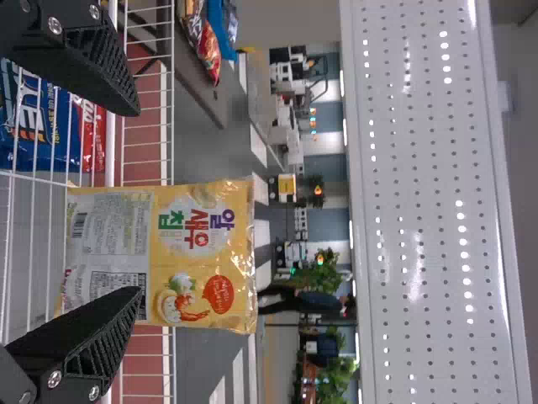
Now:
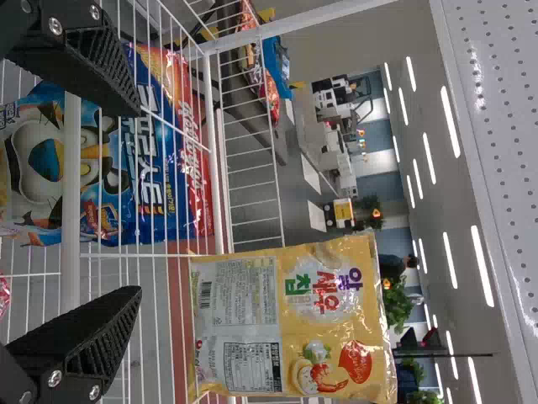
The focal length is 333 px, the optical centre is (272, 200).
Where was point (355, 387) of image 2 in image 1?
[215, 317]
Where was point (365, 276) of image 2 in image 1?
[237, 218]
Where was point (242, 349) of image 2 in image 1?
[109, 278]
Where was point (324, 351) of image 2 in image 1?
[189, 283]
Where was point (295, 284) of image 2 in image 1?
[169, 219]
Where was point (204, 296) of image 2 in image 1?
[77, 226]
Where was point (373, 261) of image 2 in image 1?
[248, 205]
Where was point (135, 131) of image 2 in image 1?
hidden
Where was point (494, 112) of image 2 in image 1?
[376, 79]
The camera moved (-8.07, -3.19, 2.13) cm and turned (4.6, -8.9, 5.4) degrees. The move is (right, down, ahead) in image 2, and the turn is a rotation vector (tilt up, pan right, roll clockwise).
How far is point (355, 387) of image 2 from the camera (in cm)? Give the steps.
In image 1: (215, 317)
Lens distortion: small
With the camera's turn undone = (215, 317) rotated by (-4.6, 8.9, -5.4) degrees = (279, 349)
Disparity in x = 279 − 355 = -76 px
Pixels from centre = 279 − 272 = 7 px
Depth = (focal length × move right − pixels from centre × move ahead) ÷ disparity = (333 × (-8.07) − 7 × 2.13) ÷ (-76) = (-2687.31 − 14.91) ÷ (-76) = -2702.22 ÷ (-76) = 35.6 cm
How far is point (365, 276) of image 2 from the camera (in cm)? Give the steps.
In image 1: (237, 218)
Lens distortion: small
With the camera's turn undone = (237, 218) rotated by (-4.6, 8.9, -5.4) degrees = (292, 246)
Disparity in x = 292 − 365 = -73 px
Pixels from centre = 292 − 272 = 20 px
Depth = (focal length × move right − pixels from centre × move ahead) ÷ disparity = (333 × (-8.07) − 20 × 2.13) ÷ (-73) = (-2687.31 − 42.6) ÷ (-73) = -2729.91 ÷ (-73) = 37.4 cm
